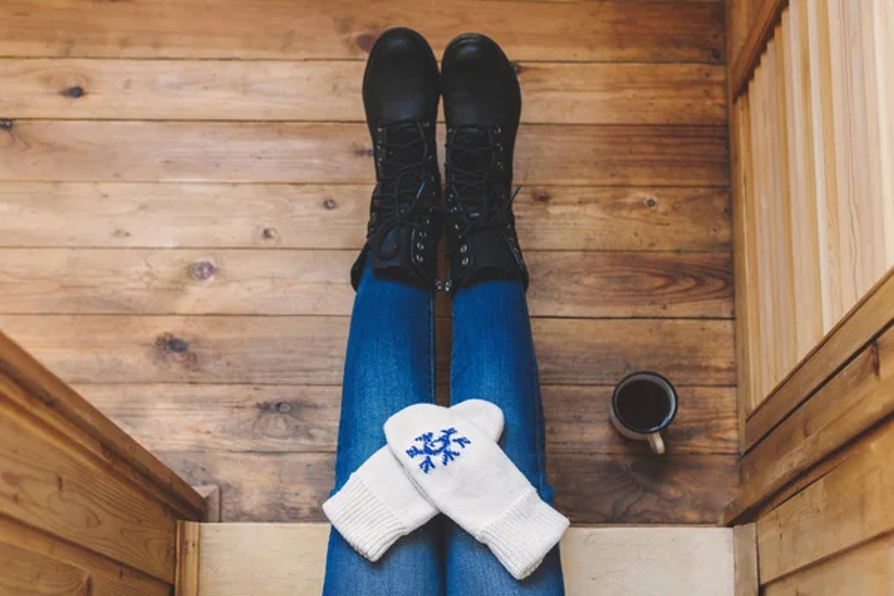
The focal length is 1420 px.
Range to the mitten with blue snowflake design @ (x=476, y=484)? Tell me briefly.
1.59 m, roughly.
camera to the black leather boot @ (x=404, y=160) distance pls
Tell me briefly.
1.88 m or so.
What's the distance from my viewpoint to the pair of black boots @ (x=417, y=163)? Tell me briefly.
Maybe 1.88 m.
From the camera, how far is the metal mug @ (x=644, y=407)? Answer in a sentence.
It's 1.90 m away.
